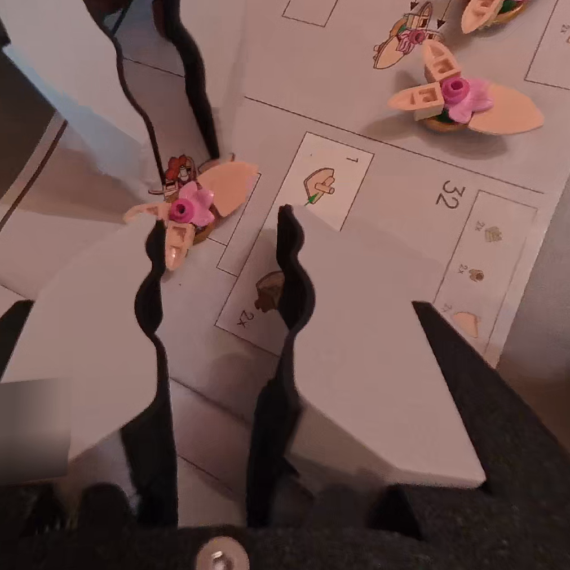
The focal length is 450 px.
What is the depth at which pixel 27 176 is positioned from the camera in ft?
0.534

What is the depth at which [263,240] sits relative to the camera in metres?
0.153

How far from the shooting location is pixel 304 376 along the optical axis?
79mm

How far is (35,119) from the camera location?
167 mm

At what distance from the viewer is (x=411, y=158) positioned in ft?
0.505

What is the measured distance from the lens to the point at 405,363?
0.275 ft

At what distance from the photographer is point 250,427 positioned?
14.4 cm
